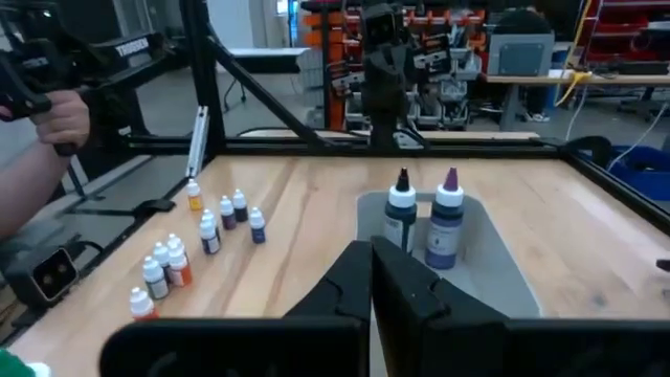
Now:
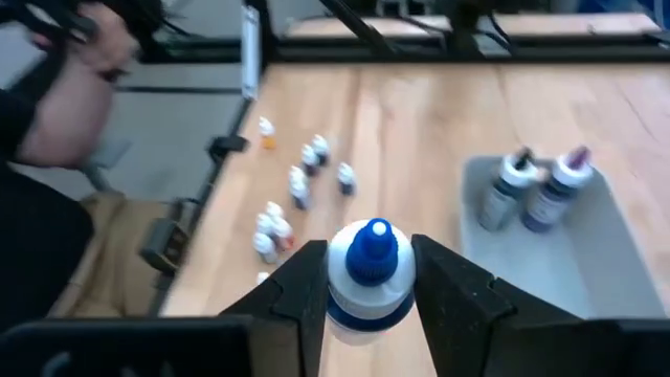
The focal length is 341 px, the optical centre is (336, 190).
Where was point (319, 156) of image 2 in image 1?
[237, 210]
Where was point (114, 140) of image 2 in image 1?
[51, 224]
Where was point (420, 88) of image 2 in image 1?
[347, 171]
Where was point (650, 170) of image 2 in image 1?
[545, 224]
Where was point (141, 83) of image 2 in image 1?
[113, 206]
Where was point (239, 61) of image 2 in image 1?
[188, 150]
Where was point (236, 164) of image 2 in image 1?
[156, 221]
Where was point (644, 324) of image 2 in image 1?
on the gripper
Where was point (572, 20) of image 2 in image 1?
[479, 133]
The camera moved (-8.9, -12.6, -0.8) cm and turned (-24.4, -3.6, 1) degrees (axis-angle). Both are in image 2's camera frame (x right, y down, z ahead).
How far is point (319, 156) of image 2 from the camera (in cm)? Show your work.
In image 1: (237, 210)
Lens distortion: small
Without the rotation = (237, 210) rotated by (24.4, 3.6, -1) degrees = (253, 61)
Parallax in y = 61 - 156 = -95 px
Pixels from centre = 61 - 190 = -129 px
Depth = (focal length * move down - pixels from centre * move ahead) / parallax = (341 * (-12.6) - (-129) * (-0.8)) / (-95) = (-4296.6 - 103.2) / (-95) = -4399.8 / (-95) = 46.3 cm
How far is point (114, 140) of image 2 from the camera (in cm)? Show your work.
In image 1: (51, 224)
Lens distortion: small
Without the rotation = (51, 224) rotated by (24.4, 3.6, -1) degrees = (73, 81)
Parallax in y = 81 - 140 = -59 px
Pixels from centre = 81 - 190 = -109 px
Depth = (focal length * move down - pixels from centre * move ahead) / parallax = (341 * (-12.6) - (-109) * (-0.8)) / (-59) = (-4296.6 - 87.2) / (-59) = -4383.8 / (-59) = 74.3 cm
